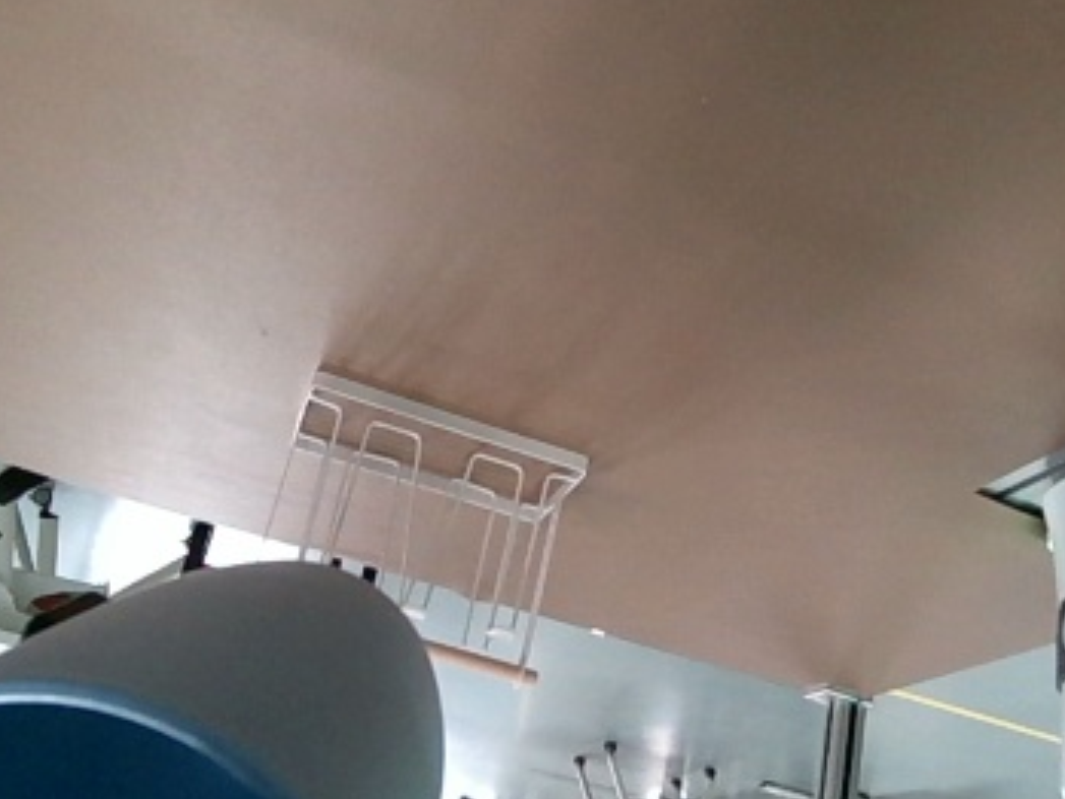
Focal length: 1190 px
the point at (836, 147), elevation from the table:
0.0 centimetres
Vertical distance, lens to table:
40.7 centimetres
